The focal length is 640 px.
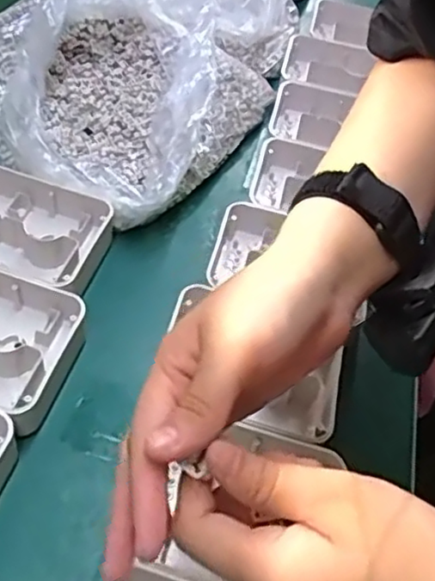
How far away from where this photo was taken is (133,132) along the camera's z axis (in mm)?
594

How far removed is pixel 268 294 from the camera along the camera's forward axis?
10.33 inches

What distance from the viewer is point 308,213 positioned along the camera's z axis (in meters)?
0.29

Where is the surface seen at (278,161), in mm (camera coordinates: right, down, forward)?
(60, -128, 617)

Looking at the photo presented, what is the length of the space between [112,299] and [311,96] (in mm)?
318

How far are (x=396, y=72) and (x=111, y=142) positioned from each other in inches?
12.63

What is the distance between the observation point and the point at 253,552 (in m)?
0.24

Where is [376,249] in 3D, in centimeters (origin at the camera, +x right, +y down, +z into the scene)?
(7.3, -2.0, 29.6)

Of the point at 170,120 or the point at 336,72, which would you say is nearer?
the point at 170,120

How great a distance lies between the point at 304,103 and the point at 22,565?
0.49 metres

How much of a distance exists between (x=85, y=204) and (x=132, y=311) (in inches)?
4.00

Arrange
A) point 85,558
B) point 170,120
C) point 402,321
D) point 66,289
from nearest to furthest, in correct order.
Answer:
point 402,321 < point 85,558 < point 66,289 < point 170,120

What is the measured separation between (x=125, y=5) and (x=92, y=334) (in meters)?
0.34

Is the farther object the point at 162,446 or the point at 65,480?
the point at 65,480

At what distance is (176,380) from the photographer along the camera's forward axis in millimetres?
262

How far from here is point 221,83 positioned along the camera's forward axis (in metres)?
0.63

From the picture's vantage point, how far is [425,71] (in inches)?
13.13

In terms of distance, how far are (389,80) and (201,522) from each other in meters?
0.24

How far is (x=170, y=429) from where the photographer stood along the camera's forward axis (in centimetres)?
24.8

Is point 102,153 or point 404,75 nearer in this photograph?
point 404,75

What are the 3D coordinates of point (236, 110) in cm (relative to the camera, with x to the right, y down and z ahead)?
(2.0, -18.5, 63.3)

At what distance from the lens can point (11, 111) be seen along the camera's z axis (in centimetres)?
55.3

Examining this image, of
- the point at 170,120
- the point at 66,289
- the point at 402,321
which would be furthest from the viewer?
the point at 170,120
